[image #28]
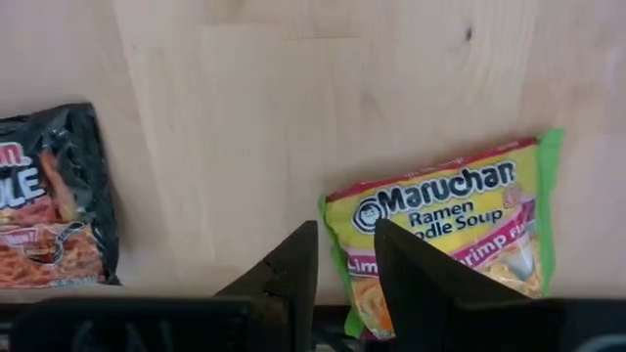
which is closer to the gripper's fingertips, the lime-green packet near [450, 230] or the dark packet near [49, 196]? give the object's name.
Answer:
lime-green packet
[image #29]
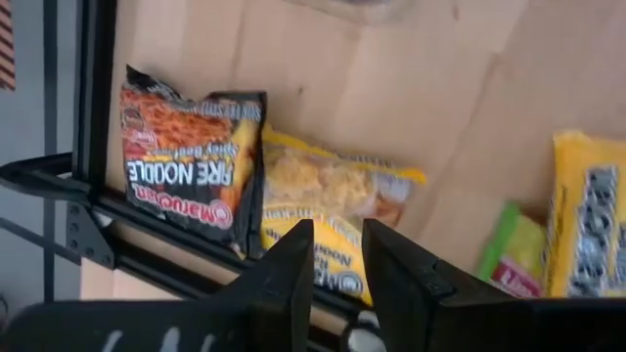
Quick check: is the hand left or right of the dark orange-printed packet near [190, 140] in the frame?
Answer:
right
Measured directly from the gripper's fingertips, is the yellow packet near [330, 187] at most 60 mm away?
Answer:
No.
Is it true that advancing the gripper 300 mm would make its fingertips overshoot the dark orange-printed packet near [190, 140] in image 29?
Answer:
Yes.
